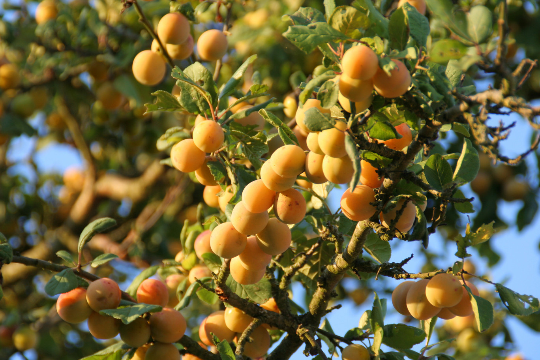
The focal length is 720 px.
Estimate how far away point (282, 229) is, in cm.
60.9
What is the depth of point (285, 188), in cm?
57.0
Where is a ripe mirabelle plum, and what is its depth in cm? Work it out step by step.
Location: (392, 81)
Endpoints: (375, 90), (409, 72)
Apparent size = √((409 − 375)² + (90 − 72)²) = 38 px
Real size ≈ 2.6 cm
Depth = focal length × real size / apparent size = 720 × 2.6 / 38 = 49.3 cm
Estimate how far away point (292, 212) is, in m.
0.575
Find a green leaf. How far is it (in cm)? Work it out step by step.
Location: (312, 35)
Endpoints: (284, 36), (347, 36)
Apparent size = 347 − 284 = 63 px
Real size ≈ 4.5 cm
Depth = focal length × real size / apparent size = 720 × 4.5 / 63 = 51.4 cm
